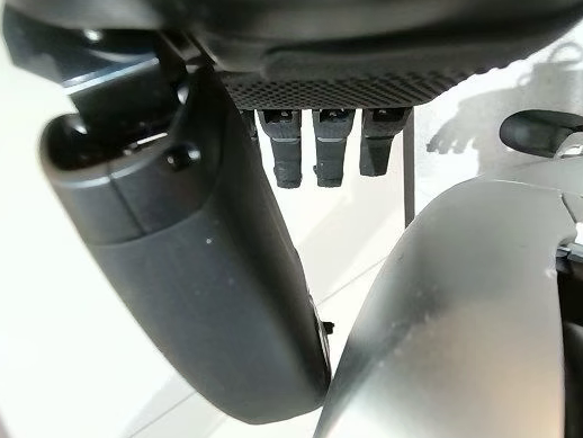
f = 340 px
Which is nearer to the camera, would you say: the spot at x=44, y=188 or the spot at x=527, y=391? The spot at x=527, y=391
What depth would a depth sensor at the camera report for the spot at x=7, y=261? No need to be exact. Around 234 millimetres
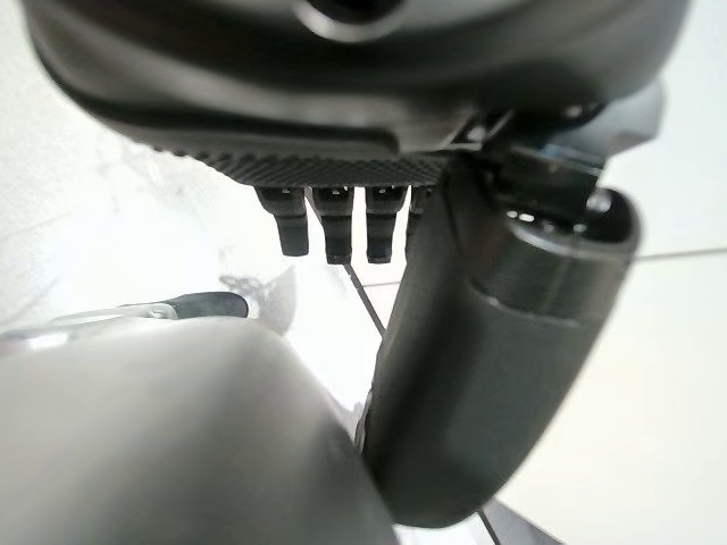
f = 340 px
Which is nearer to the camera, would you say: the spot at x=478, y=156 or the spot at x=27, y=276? The spot at x=478, y=156
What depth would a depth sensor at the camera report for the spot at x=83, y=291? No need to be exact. Around 540 millimetres
